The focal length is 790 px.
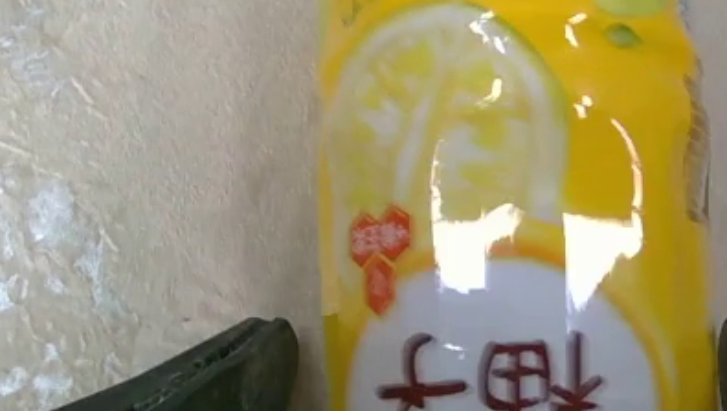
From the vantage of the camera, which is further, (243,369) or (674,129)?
(243,369)

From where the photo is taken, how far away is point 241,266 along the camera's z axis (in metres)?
0.16

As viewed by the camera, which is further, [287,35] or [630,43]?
[287,35]

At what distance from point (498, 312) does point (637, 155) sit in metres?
0.03

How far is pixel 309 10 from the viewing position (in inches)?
6.82

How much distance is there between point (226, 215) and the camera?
0.16 meters

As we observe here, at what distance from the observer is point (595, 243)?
0.333ft

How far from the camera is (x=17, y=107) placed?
0.16 metres

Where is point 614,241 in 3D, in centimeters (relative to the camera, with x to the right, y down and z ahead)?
(3.3, 0.5, 10.2)

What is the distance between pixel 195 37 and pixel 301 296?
0.185 feet

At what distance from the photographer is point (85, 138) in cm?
16.3

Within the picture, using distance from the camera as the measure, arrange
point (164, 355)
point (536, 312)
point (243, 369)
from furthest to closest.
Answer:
point (164, 355) → point (243, 369) → point (536, 312)

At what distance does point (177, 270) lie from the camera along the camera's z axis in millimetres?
159

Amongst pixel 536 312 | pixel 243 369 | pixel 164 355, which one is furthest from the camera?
pixel 164 355

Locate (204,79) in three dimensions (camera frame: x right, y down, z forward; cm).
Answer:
(-3.0, -2.5, 16.7)

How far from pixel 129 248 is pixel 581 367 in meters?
0.09

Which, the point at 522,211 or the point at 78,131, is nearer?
the point at 522,211

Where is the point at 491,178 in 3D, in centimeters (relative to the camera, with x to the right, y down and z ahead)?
(1.7, -0.4, 10.4)

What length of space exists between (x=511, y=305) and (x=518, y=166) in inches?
0.72

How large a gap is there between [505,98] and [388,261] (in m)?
0.03

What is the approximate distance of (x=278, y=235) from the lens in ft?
0.53

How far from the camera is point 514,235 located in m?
0.10

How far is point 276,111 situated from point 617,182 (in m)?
0.08
